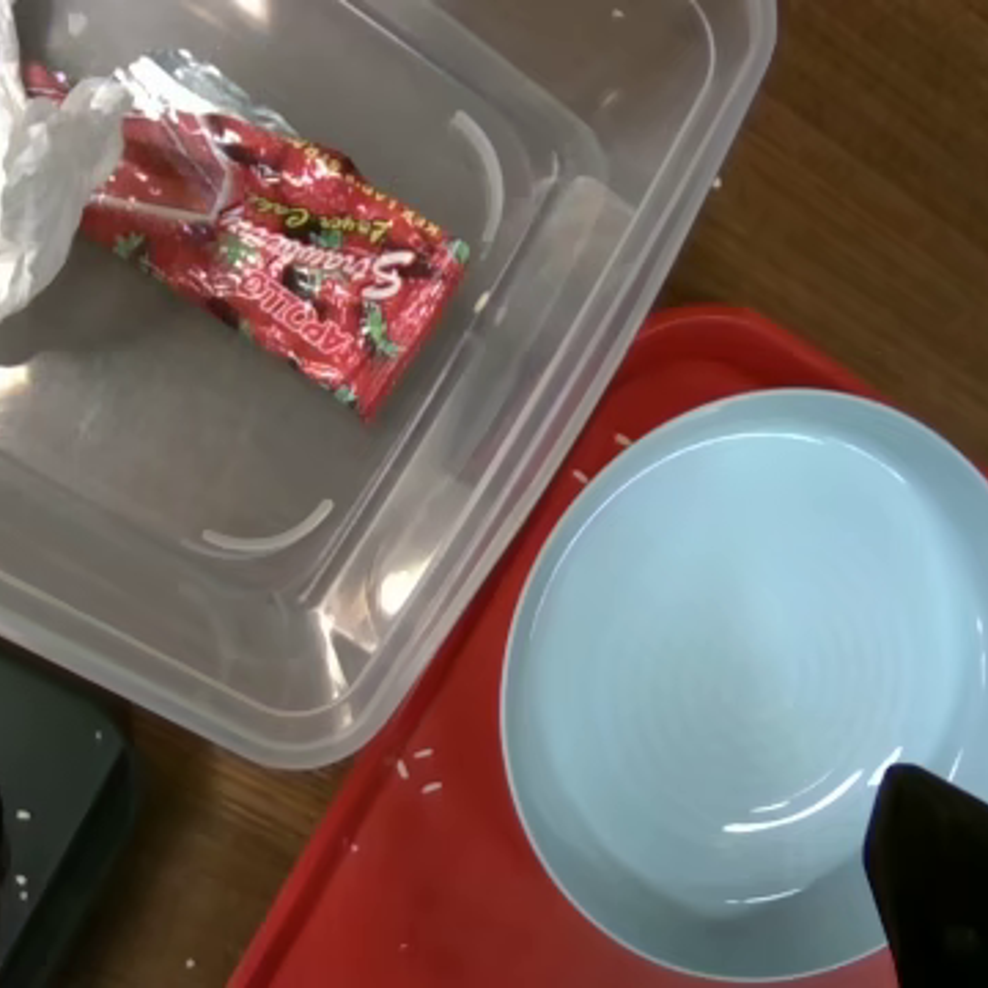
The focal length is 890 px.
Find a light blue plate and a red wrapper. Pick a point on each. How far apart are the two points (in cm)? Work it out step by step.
Light blue plate: at (780, 632), depth ≈ 29.3 cm
Red wrapper: at (237, 209), depth ≈ 23.3 cm
Offset across the image ≈ 20.4 cm
Depth offset = 29.3 - 23.3 = 6.0 cm
Straight-line distance = √(offset across the image² + depth offset²) = √(20.4² + 6.0²) = 21.3 cm
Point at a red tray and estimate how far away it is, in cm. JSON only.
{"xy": [421, 904], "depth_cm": 27.7}
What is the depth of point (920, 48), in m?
0.29
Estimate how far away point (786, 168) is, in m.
0.29
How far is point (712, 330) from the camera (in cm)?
27.3
